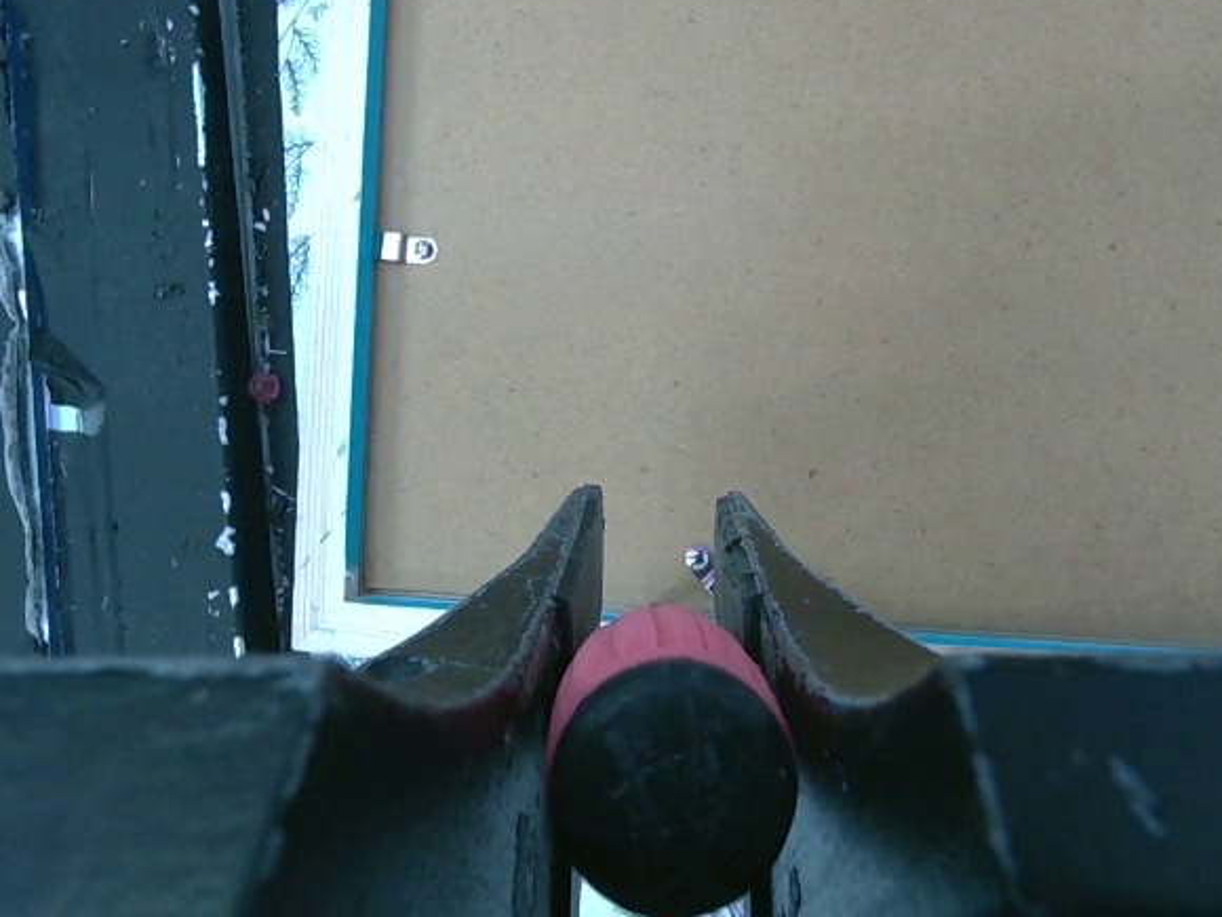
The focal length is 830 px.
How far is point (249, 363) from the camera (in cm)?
25.0
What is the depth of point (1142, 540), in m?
0.202
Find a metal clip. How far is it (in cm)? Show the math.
Position in the image: (401, 247)
Endpoints: (380, 246), (436, 252)
Span in the image = √((436 − 380)² + (252 − 246)²) = 56 px
Real span ≈ 1.7 cm
Distance from the camera = focal length × real span / span in the image = 830 × 1.7 / 56 = 25.2 cm
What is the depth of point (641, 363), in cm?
22.1
